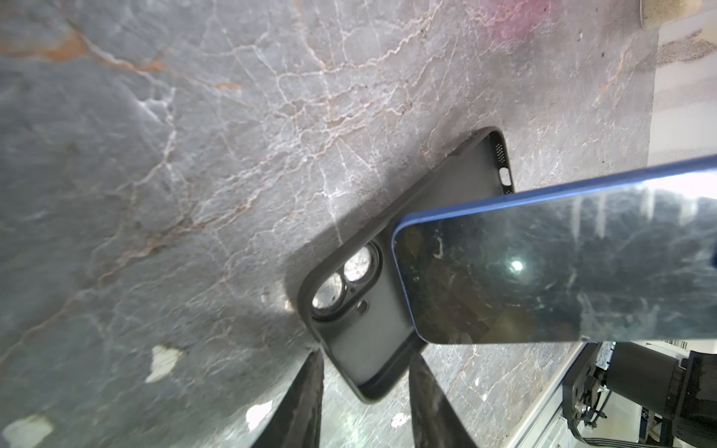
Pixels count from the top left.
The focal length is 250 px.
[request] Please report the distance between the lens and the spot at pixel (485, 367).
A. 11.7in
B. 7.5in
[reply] B
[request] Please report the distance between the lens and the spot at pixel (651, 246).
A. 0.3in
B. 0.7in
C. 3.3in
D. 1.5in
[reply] C
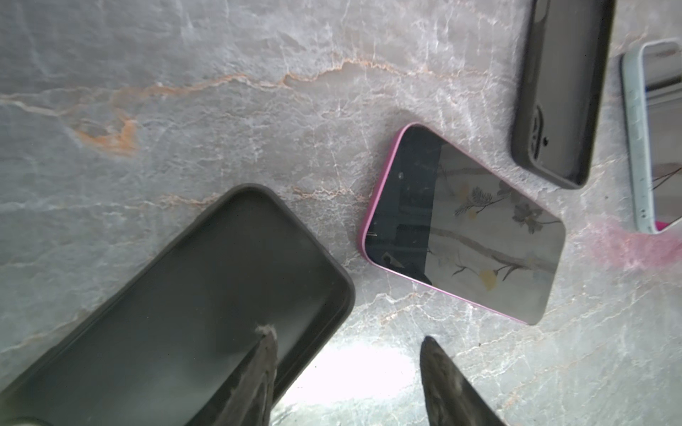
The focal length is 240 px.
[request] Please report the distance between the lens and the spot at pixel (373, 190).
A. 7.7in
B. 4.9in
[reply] B
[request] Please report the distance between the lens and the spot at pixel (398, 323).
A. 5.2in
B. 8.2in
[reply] A
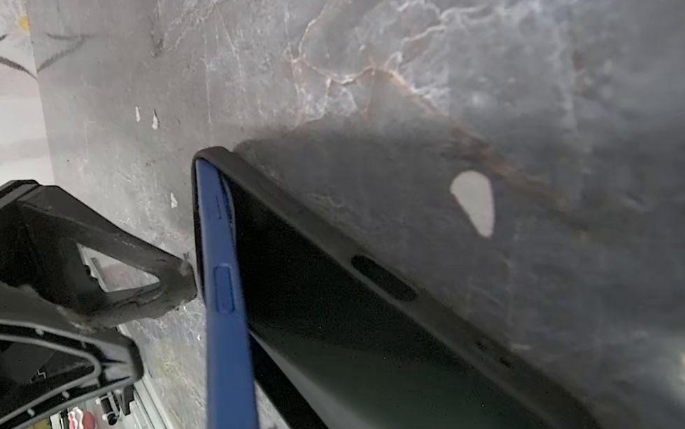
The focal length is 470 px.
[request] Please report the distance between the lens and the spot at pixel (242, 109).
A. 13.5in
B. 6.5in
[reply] B
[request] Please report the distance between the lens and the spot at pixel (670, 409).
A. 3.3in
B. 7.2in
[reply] A
